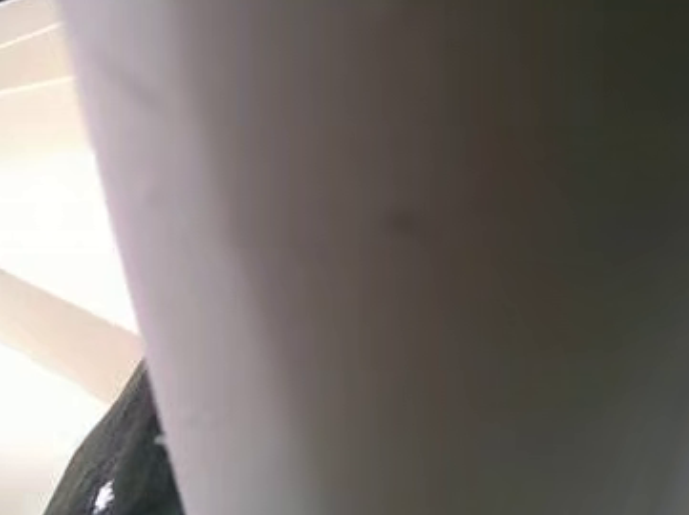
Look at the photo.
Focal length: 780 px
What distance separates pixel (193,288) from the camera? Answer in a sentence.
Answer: By my estimate, pixel (193,288) is 2.2 in from the camera.
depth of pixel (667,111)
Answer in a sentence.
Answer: The distance from the camera to pixel (667,111) is 1.7 in.
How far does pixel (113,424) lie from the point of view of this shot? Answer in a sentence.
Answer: The camera depth at pixel (113,424) is 2.7 in.
